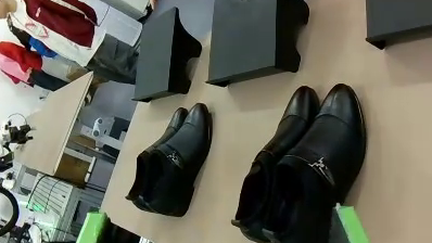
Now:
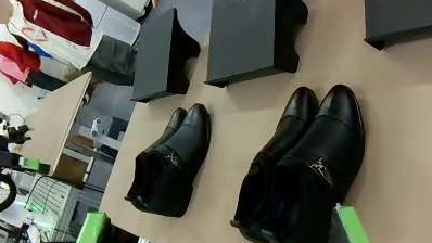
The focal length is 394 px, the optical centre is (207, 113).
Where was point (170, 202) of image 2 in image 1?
[172, 201]
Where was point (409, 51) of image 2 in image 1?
[410, 50]
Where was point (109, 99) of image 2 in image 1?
[110, 99]
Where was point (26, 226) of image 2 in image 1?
[28, 225]
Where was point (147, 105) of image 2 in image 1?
[148, 105]
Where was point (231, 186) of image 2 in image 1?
[232, 185]
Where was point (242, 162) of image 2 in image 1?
[243, 161]
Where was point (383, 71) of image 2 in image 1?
[384, 70]
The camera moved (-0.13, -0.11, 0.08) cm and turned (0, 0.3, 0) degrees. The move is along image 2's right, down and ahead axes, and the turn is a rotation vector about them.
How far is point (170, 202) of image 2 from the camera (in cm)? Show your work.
In image 1: (172, 201)
Lens distortion: small
With the camera's turn undone = (172, 201) rotated by (0, -0.3, 0) degrees = (170, 201)
Shift in y = 201 − 202 = -1 px, too small to triangulate
Estimated depth ≈ 81.3 cm
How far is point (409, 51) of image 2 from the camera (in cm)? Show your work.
In image 1: (410, 50)
Lens distortion: too large to triangulate
Estimated depth ≈ 54.6 cm
